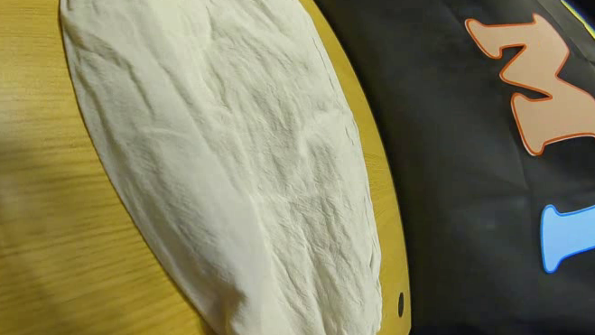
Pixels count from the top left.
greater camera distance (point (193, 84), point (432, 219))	point (432, 219)
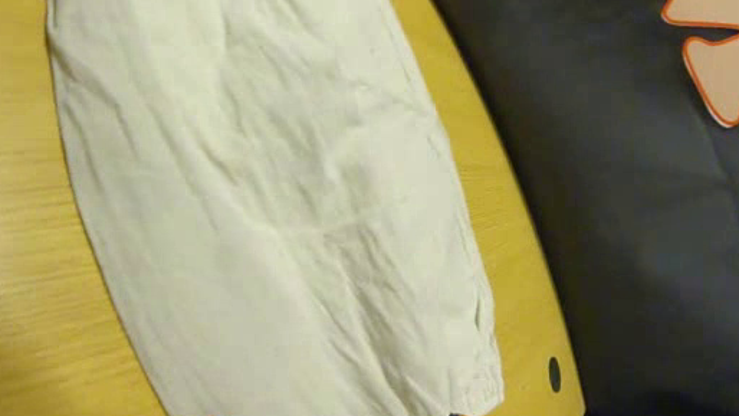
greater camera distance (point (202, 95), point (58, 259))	point (202, 95)
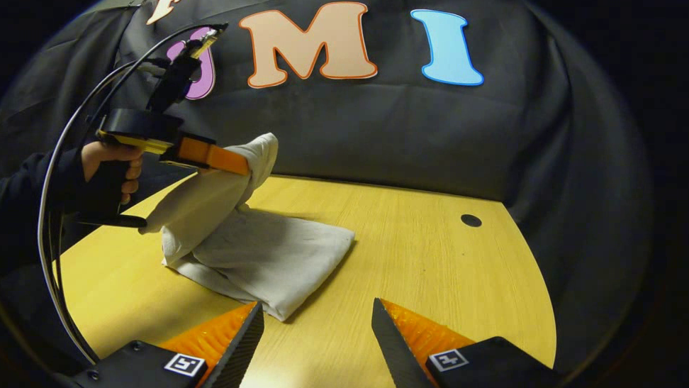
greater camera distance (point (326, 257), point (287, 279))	point (326, 257)
